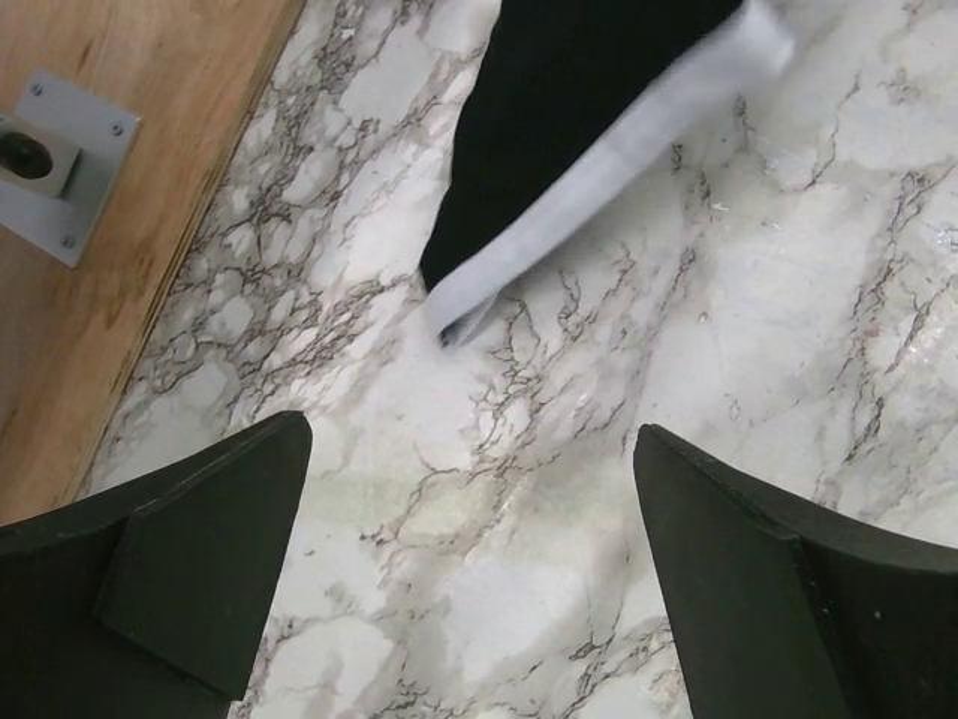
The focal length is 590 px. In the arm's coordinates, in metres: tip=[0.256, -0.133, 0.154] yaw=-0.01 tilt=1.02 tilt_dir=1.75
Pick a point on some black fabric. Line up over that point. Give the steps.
Black fabric: at (536, 123)
Where the gripper would land: (556, 437)
Offset right in the picture ≈ 0.000 m
Offset up in the picture ≈ 0.141 m
Picture right, in the arm's axes = (cos(yaw), sin(yaw)) = (cos(-0.01), sin(-0.01)) = (1.000, -0.010)
Picture up, in the arm's axes = (-sin(yaw), cos(yaw)) = (0.010, 1.000)
Move = offset right · picture right + offset up · picture up = 0.000 · (1.000, -0.010) + 0.141 · (0.010, 1.000) = (0.001, 0.141) m
Target = tip + move = (0.256, -0.133) + (0.001, 0.141) = (0.257, 0.008) m
Distance to move = √(0.001² + 0.141²) = 0.141 m
Already lined up (within 0.02 m)? 0.141 ≥ 0.02, so no
